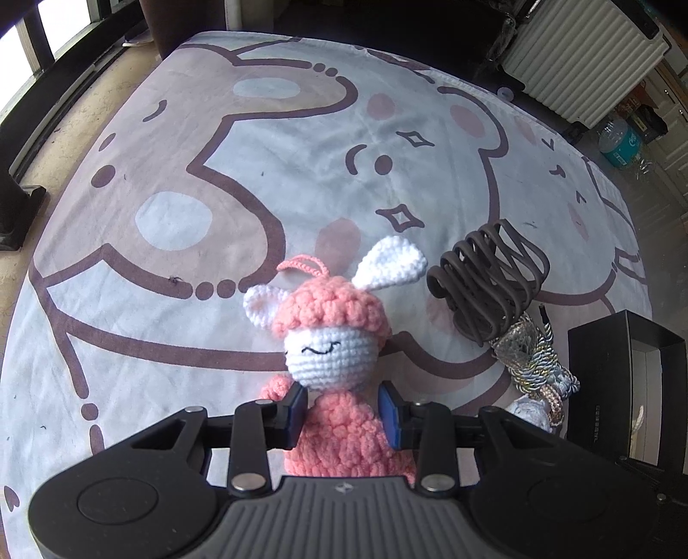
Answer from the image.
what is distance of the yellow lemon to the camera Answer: not in frame
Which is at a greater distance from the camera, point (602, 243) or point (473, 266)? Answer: point (602, 243)
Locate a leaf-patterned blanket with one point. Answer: leaf-patterned blanket not visible
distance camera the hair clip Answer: ~183mm
